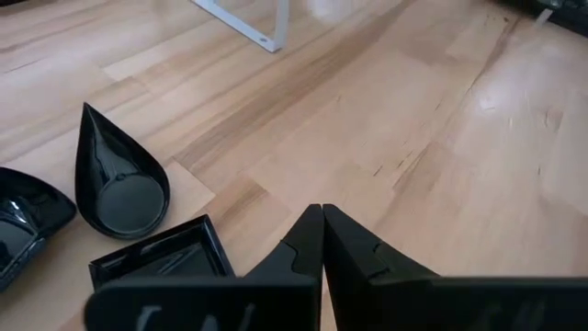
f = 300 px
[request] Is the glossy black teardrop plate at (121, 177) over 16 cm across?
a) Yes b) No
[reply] b) No
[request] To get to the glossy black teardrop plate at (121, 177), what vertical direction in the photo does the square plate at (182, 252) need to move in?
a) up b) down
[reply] a) up
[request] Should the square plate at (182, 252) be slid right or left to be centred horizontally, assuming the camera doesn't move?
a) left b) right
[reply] b) right
